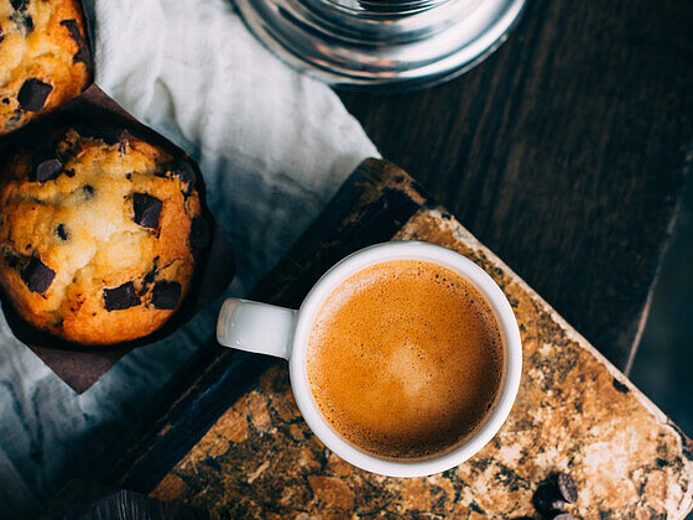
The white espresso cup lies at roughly 35.0 cm from the camera.
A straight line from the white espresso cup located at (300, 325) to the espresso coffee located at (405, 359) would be 4.0 cm long.
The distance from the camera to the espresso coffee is 37.2 cm.
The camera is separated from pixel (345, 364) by 37.2 cm.
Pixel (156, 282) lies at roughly 37.8 cm from the camera.
